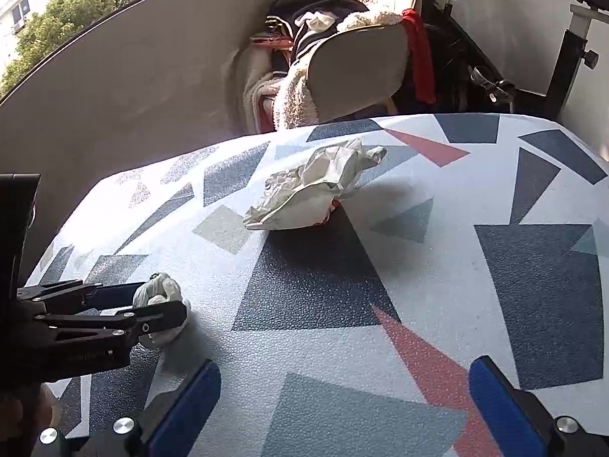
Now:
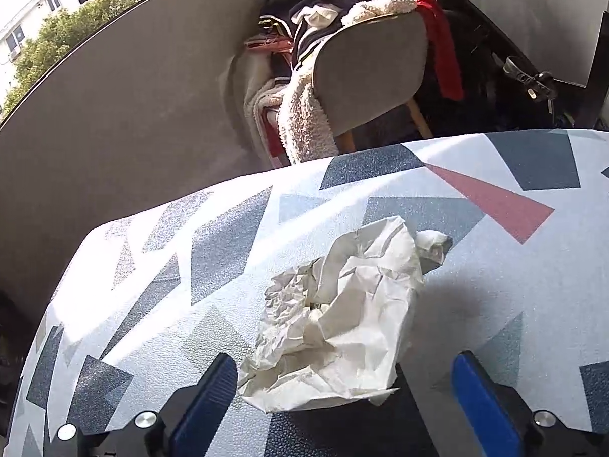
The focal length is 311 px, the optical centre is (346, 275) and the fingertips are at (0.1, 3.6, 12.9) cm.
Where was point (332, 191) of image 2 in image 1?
[314, 142]
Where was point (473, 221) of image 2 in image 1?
[409, 156]
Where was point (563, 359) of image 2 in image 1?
[461, 220]
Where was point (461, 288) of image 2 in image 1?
[393, 185]
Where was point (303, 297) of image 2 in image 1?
[292, 180]
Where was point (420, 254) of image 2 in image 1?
[365, 157]
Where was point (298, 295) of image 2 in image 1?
[289, 179]
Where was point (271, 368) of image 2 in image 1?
[268, 211]
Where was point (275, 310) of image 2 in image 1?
[272, 189]
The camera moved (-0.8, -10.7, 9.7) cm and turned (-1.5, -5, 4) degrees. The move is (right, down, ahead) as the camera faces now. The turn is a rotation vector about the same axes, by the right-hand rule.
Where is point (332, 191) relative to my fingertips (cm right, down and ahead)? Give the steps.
In image 1: (314, 142)
Lens distortion: too large to triangulate
Depth by eye ≈ 29.8 cm
Right of the camera ≈ -1.4 cm
Down from the camera ≈ -8.2 cm
From the fingertips = (right, down, depth) - fingertips = (-1.4, -8.2, 29.8) - (0.1, 3.6, 12.9) = (-1.5, -11.8, 16.9) cm
Is that point where the fingertips would close? no
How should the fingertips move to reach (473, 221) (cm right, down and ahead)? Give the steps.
In image 1: (409, 156)
Lens distortion: too large to triangulate
Depth by eye ≈ 22.1 cm
Right of the camera ≈ 9.8 cm
Down from the camera ≈ -4.1 cm
From the fingertips = (right, down, depth) - fingertips = (9.8, -4.1, 22.1) - (0.1, 3.6, 12.9) = (9.7, -7.7, 9.2) cm
Is that point where the fingertips would close? no
